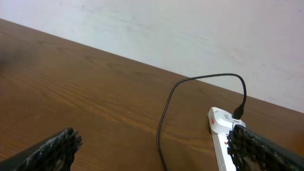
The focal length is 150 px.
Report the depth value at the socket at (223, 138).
Somewhere near 32 cm.
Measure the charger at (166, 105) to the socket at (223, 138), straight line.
The distance is about 15 cm.
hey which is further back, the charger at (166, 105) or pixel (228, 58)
Looks like pixel (228, 58).
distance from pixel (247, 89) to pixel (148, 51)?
Roughly 41 cm.
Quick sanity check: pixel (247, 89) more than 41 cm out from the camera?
yes
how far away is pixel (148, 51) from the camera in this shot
The depth is 60 cm.
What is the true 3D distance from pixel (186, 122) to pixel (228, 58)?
They're about 33 cm apart.
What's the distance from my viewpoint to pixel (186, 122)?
Estimated at 37 cm.
